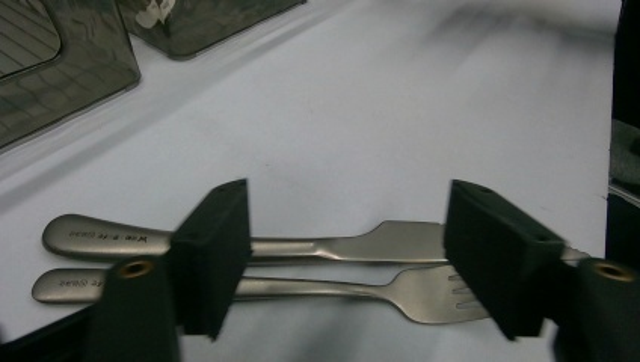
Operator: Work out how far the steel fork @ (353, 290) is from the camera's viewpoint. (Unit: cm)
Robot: 12.9
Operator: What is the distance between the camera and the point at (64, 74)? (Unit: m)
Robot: 0.156
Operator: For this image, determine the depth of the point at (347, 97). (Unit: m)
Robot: 0.215
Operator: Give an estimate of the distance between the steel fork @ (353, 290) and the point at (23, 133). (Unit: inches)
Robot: 6.7
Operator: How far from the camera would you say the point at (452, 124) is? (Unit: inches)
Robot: 8.3
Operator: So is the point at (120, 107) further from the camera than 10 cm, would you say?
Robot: yes
